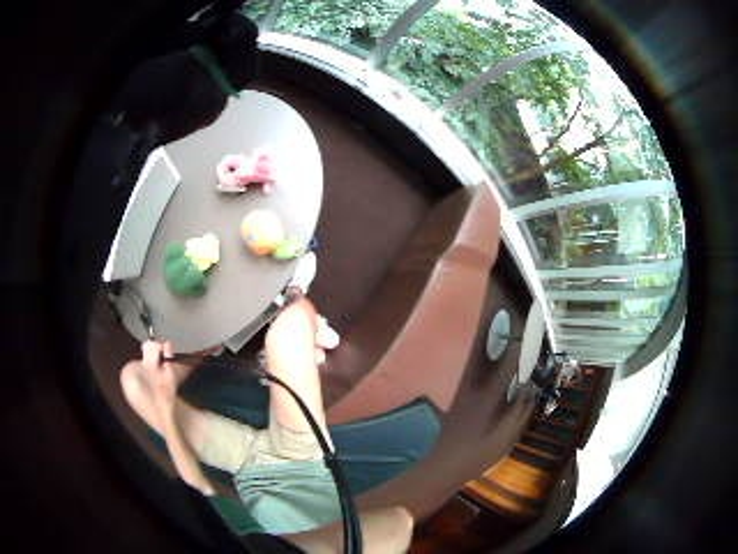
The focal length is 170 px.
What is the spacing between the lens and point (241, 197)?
0.372 meters

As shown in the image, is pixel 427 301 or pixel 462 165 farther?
pixel 462 165

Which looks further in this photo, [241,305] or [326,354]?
[326,354]

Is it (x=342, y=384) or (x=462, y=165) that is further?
(x=462, y=165)

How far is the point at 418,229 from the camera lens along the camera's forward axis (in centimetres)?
115.6

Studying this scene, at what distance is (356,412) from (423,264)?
68.5 cm

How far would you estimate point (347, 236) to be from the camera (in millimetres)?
1039

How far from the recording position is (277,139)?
0.405m

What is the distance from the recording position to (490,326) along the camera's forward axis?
1694 millimetres

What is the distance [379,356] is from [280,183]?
0.645 metres

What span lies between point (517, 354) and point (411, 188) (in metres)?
2.686

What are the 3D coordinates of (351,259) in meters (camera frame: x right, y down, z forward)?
(-0.137, -0.043, 1.039)

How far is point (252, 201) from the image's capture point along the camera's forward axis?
0.382m

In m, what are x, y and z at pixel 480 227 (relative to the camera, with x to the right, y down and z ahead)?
(0.575, -0.214, 0.838)

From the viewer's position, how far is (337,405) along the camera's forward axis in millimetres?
490

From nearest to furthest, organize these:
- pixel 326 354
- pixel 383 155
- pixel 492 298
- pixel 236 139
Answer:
1. pixel 236 139
2. pixel 326 354
3. pixel 383 155
4. pixel 492 298

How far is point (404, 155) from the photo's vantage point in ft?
4.040

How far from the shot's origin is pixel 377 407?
1.794 ft

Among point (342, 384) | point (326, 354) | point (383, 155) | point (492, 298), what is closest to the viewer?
point (342, 384)

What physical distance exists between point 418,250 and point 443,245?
0.194m

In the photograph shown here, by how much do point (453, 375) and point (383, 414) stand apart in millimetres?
408

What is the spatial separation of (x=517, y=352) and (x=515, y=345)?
183 mm

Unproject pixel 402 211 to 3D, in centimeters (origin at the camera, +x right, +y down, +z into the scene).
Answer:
(20.1, -40.1, 121.4)
